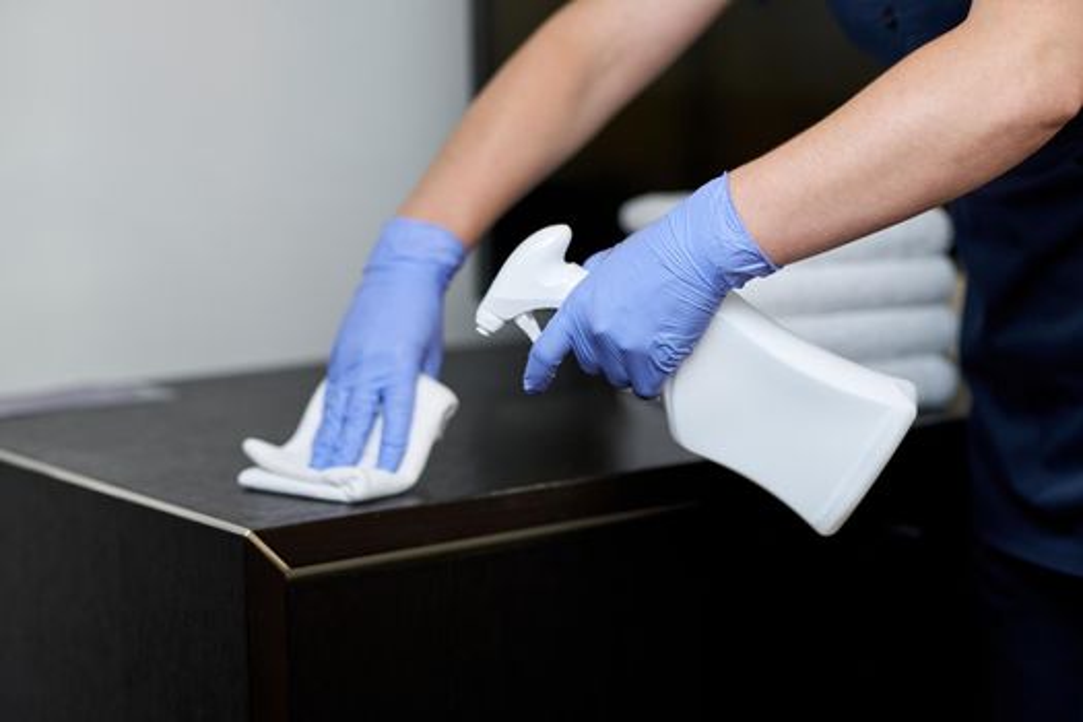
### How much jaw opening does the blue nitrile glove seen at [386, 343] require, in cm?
7.7

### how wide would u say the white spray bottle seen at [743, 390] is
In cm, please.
9.5

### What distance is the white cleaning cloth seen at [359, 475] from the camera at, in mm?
1761

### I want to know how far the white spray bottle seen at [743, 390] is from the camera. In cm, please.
165.6

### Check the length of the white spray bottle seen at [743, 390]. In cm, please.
27.7

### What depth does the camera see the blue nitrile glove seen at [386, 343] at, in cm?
185.9

